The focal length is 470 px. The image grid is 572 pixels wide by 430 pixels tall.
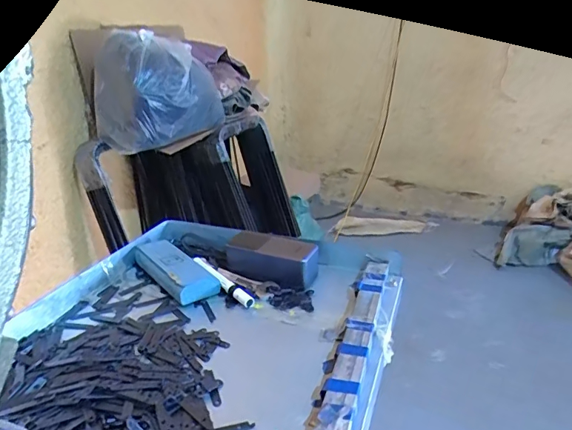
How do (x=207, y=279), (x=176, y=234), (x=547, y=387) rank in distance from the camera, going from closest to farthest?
(x=207, y=279) < (x=176, y=234) < (x=547, y=387)

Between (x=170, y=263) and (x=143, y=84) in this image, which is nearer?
(x=170, y=263)

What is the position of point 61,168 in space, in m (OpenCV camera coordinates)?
(-0.687, -0.142, 1.428)

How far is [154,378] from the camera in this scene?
18.74 inches

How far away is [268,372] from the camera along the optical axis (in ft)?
1.65

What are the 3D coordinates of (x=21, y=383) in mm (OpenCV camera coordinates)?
(-265, 169, 466)

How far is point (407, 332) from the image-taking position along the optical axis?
1801 mm

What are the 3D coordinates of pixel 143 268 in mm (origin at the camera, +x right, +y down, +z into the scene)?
(-213, 79, 697)

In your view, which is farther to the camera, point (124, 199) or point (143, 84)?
point (124, 199)

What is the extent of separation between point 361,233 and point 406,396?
1.11 meters

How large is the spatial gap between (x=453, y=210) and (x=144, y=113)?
197.0cm

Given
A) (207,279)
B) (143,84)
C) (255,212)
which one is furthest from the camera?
(255,212)

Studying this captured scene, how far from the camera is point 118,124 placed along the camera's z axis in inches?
53.43

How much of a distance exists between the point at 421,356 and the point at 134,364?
4.681ft

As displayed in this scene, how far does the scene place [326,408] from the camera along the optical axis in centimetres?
42.1

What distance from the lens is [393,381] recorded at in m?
1.67

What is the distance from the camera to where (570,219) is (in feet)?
7.58

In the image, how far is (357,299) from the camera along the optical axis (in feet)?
1.95

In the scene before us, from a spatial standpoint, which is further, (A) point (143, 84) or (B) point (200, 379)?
(A) point (143, 84)

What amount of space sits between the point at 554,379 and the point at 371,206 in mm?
1445

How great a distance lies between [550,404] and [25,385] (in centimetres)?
168.6

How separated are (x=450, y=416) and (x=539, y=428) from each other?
0.947 feet

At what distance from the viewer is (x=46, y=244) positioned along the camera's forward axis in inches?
53.80
